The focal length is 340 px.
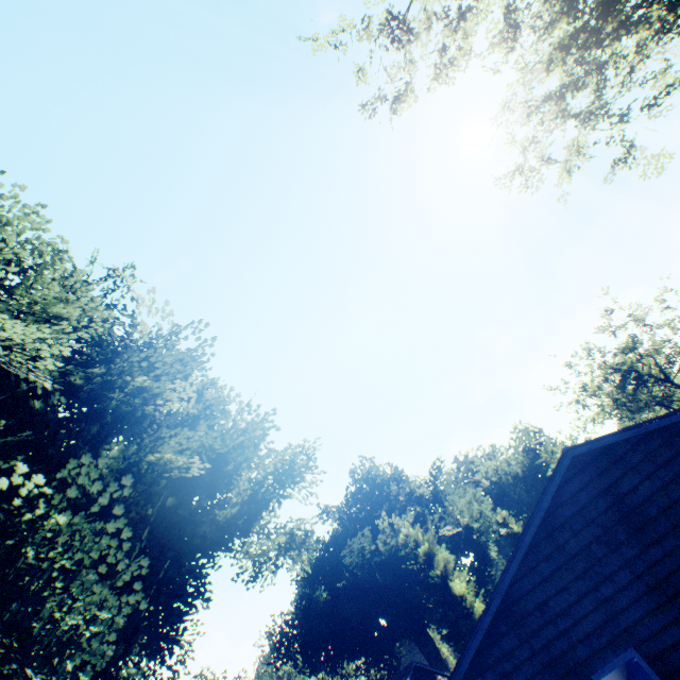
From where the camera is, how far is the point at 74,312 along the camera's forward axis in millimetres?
19844

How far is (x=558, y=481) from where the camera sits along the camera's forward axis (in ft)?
26.7

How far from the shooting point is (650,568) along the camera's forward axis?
7070 millimetres

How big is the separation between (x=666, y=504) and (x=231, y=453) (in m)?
27.5

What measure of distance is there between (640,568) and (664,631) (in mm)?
1013

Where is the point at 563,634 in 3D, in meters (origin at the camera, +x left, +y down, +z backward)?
(-4.85, 6.39, -7.37)

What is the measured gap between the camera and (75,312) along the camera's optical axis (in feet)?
65.2

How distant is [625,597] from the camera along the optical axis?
7102 millimetres

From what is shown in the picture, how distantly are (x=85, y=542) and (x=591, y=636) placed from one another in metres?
16.5

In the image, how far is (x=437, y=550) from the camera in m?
34.3

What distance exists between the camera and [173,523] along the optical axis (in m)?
26.1

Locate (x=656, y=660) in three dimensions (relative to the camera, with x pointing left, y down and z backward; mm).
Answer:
(-6072, 6154, -6531)

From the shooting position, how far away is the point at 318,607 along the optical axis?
35.6 meters

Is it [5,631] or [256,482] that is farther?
[256,482]

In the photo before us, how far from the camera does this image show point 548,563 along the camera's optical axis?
8008 mm

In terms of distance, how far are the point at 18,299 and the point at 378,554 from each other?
3811cm

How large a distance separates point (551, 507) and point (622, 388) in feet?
135

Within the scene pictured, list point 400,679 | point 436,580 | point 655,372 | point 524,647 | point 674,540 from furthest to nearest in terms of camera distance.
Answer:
point 655,372 → point 436,580 → point 400,679 → point 524,647 → point 674,540

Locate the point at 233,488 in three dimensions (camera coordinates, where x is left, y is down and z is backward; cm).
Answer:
(917, 1272, -2919)

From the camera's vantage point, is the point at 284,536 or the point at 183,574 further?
the point at 284,536

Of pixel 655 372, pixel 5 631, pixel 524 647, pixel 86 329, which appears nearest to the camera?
pixel 524 647

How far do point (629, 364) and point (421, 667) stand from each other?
3781cm
